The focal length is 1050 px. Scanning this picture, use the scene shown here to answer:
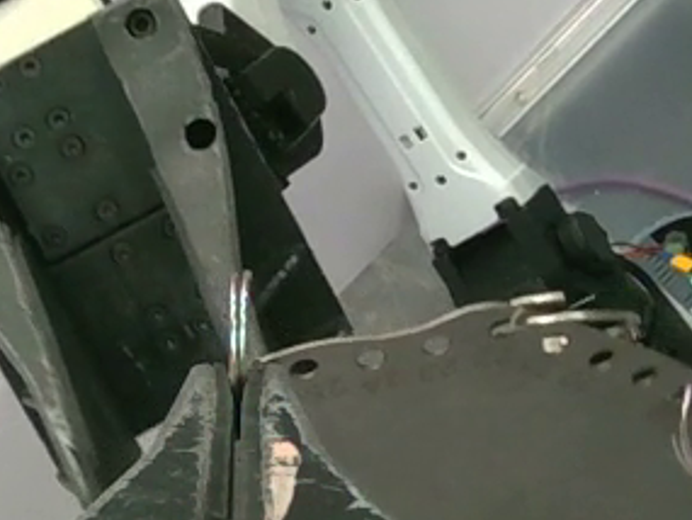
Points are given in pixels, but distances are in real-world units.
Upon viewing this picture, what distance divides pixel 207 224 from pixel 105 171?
45 mm

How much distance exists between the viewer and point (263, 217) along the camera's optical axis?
26.1 centimetres

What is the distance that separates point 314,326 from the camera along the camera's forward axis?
0.877 ft

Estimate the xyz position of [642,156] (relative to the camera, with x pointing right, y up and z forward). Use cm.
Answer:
(21.4, 7.5, 78.7)

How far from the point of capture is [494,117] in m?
0.922

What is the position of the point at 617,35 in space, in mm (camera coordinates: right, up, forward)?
(220, 184, 881)

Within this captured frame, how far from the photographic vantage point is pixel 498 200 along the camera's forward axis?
601 mm

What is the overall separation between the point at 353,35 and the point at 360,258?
405mm

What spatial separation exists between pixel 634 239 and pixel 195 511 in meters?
0.689

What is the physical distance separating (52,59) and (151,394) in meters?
0.089

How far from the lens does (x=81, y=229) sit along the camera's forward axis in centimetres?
26.1

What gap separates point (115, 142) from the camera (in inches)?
10.24

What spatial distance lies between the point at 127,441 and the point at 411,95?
403 mm

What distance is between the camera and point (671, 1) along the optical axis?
0.859 m

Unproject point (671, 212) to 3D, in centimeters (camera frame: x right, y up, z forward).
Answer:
(21.9, 3.2, 73.7)

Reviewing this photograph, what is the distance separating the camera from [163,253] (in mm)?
265

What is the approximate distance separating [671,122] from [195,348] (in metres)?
0.596

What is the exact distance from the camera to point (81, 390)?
0.221 metres
